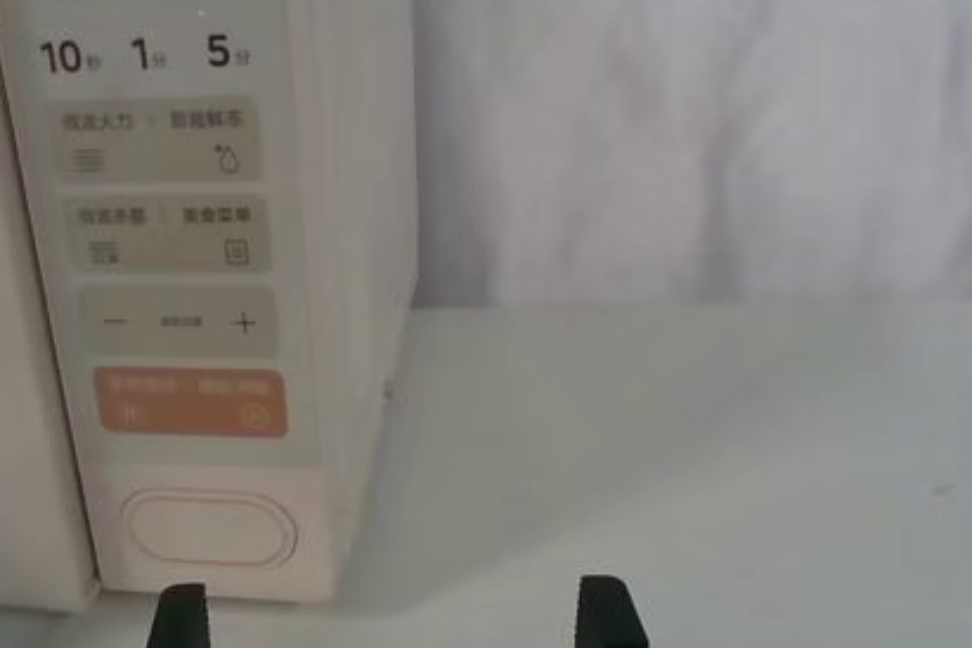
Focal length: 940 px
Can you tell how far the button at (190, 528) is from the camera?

Its depth is about 29.4 centimeters.

